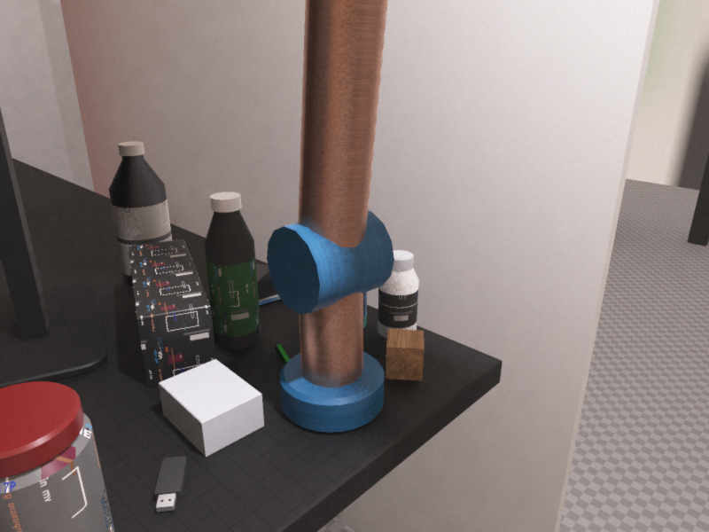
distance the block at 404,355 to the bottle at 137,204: 15.6 inches.
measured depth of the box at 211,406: 17.9 inches.
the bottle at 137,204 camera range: 27.8 inches.
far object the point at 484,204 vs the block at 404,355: The point at 484,204.
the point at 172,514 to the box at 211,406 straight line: 3.4 inches.
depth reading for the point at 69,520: 11.7 inches.
